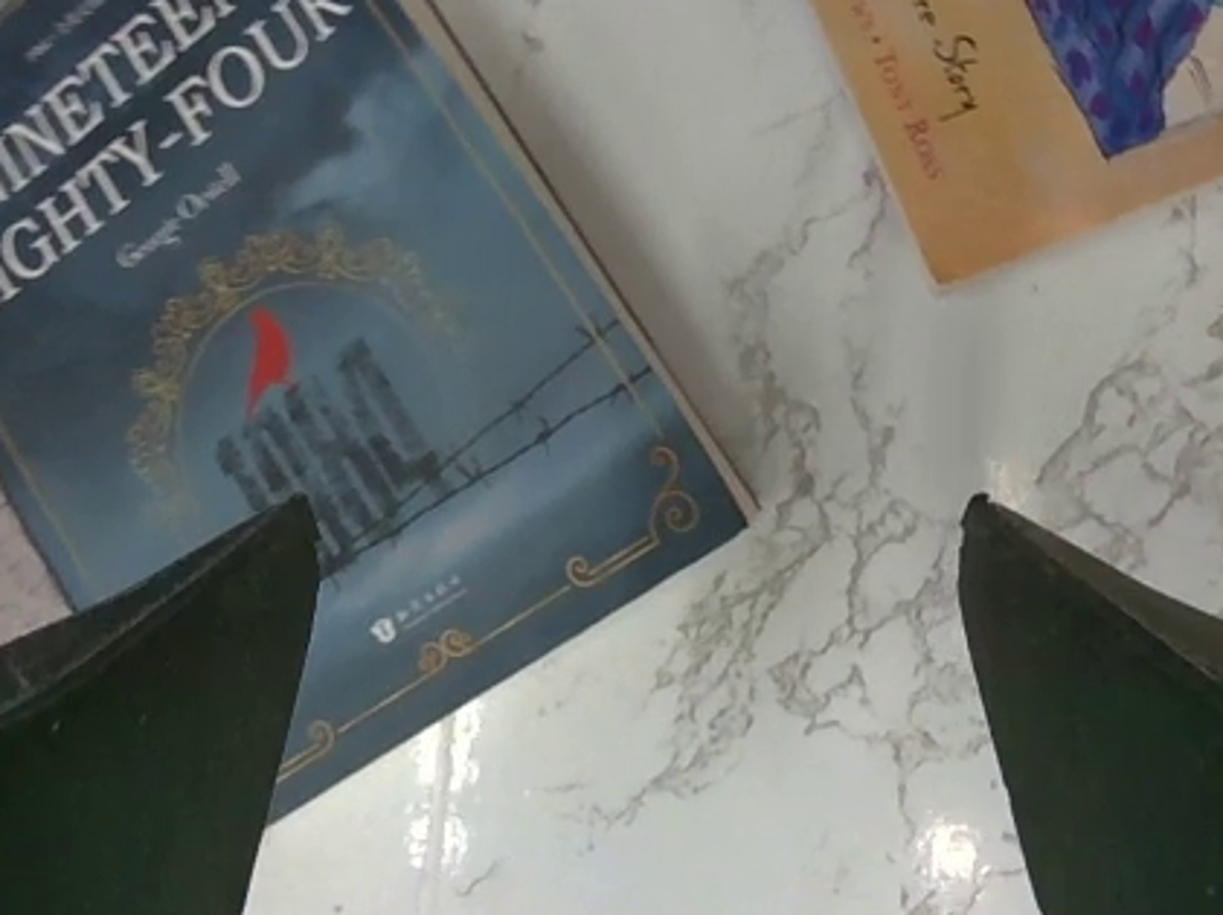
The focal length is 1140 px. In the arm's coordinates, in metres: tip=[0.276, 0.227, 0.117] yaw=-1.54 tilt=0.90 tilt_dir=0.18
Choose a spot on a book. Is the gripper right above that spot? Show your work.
Book: at (225, 254)
Where the gripper would land: (707, 487)
Offset right in the picture ≈ -0.107 m
Offset up in the picture ≈ 0.049 m
Picture right, in the arm's axes = (cos(yaw), sin(yaw)) = (cos(-1.54), sin(-1.54)) = (0.031, -1.000)
Picture up, in the arm's axes = (-sin(yaw), cos(yaw)) = (1.000, 0.031)
Move = offset right × picture right + offset up × picture up = -0.107 × (0.031, -1.000) + 0.049 × (1.000, 0.031) = (0.046, 0.109) m
Target = tip + move = (0.276, 0.227) + (0.046, 0.109) = (0.322, 0.336) m
Length of the move = √(0.046² + 0.109²) = 0.118 m
Lined up (within 0.02 m)? 0.118 ≥ 0.02, so no
